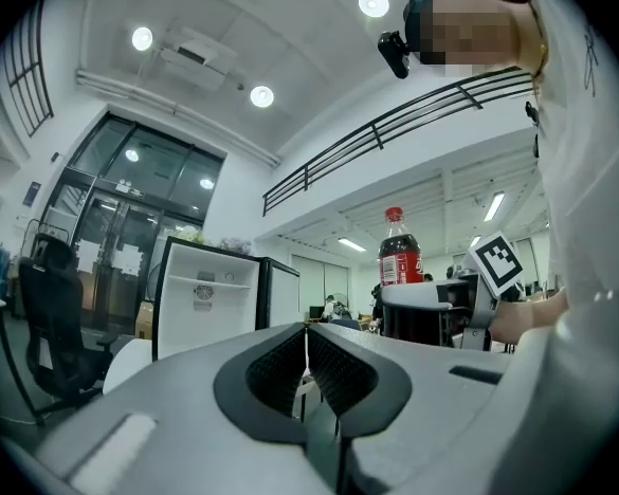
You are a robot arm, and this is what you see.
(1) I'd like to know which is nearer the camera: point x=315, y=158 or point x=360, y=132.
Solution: point x=360, y=132
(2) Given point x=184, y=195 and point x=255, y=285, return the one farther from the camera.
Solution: point x=184, y=195
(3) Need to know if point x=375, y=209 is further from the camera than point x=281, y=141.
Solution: No.
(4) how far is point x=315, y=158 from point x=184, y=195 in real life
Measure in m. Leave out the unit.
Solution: 3.03
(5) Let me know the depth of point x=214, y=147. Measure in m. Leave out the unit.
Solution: 3.36
